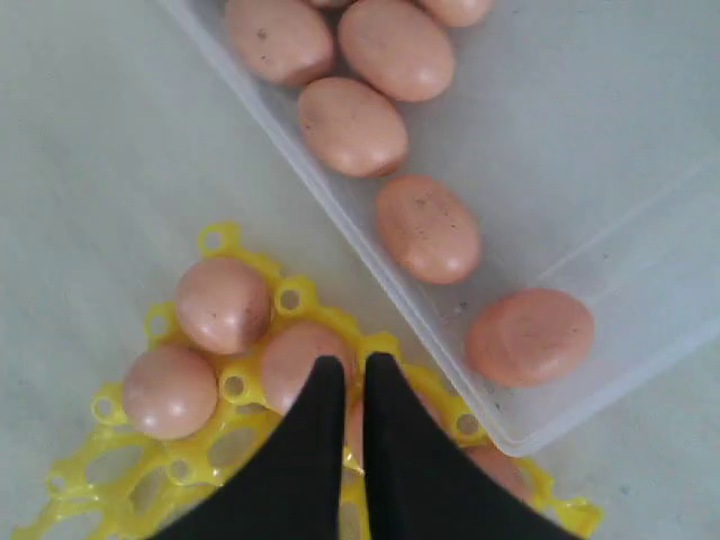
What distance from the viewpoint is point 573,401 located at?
0.235 m

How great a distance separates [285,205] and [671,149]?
7.76 inches

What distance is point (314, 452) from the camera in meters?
0.080

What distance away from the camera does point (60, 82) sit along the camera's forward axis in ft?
1.046

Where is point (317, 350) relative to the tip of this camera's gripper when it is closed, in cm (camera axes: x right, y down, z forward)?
(-1.7, 1.3, 12.1)

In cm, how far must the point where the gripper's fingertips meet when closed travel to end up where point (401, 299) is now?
12.1

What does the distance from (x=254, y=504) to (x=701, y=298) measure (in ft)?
0.906

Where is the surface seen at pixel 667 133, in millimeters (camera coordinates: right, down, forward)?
(152, -55, 275)

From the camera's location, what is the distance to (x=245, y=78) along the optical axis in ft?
0.834

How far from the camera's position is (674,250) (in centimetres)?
27.6

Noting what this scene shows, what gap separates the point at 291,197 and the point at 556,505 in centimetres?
20.2

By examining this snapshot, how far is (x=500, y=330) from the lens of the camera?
251mm

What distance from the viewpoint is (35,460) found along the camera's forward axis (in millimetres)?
329

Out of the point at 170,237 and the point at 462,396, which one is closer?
the point at 462,396

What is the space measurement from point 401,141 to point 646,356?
0.163 metres

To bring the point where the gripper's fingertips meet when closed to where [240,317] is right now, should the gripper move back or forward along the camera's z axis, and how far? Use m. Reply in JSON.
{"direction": "forward", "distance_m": 0.119}

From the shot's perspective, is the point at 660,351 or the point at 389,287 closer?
the point at 389,287

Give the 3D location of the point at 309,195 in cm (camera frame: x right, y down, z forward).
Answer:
(-2.6, -2.8, 30.1)

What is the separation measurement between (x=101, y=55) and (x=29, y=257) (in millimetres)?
123

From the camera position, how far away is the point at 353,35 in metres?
0.253

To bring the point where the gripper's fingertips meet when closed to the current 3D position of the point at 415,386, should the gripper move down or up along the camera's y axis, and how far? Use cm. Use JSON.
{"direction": "down", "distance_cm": 3.4}

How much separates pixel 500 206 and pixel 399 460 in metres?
0.225

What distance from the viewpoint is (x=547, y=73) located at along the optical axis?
11.08 inches

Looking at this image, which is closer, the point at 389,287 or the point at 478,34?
the point at 389,287

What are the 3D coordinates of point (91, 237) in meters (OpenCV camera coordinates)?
(-0.152, -0.005, 0.319)
